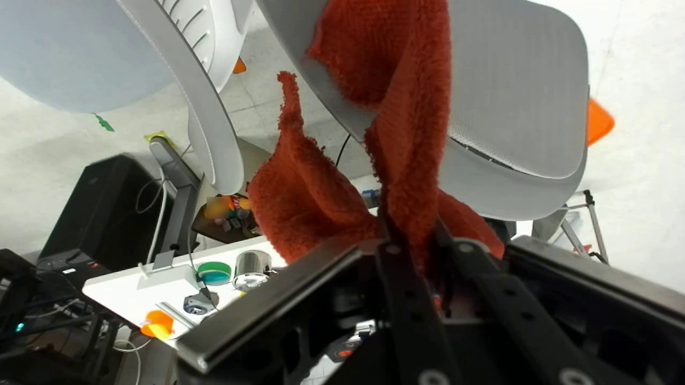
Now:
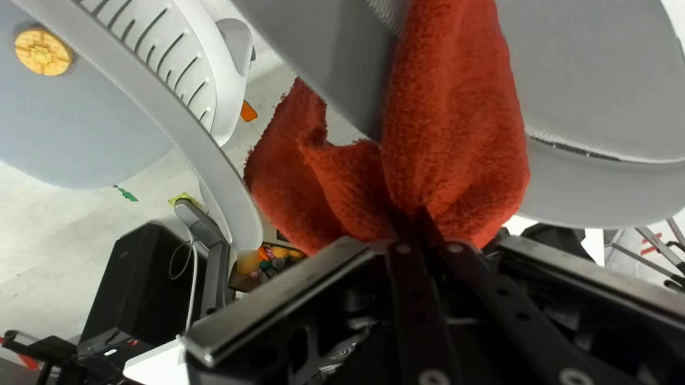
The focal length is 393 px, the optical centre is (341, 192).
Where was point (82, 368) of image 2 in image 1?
[34, 285]
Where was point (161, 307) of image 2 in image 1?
[124, 237]
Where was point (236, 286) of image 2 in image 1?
[199, 229]
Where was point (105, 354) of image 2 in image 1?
[63, 271]
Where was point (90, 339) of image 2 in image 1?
[50, 256]
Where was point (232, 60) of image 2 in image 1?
[234, 17]
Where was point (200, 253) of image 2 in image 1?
[168, 193]
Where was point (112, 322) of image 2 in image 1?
[74, 243]
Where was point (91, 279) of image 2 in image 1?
[54, 199]
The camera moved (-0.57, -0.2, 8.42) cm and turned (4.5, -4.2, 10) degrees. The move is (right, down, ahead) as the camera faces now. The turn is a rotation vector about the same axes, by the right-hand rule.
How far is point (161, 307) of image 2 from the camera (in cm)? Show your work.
Same point in image 1: (124, 237)
Lens distortion: small
Without the rotation = (124, 237) rotated by (-4.5, 4.2, -10) degrees = (170, 300)
Shift in x = 170 − 161 = 9 px, too small to triangulate
Depth ≈ 129.4 cm
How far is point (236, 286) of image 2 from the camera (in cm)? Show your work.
Same point in image 1: (199, 229)
Lens distortion: small
Without the rotation = (199, 229) rotated by (-4.5, 4.2, -10) degrees = (240, 281)
Shift in y = 281 − 286 = -5 px, too small to triangulate
Depth ≈ 137.4 cm
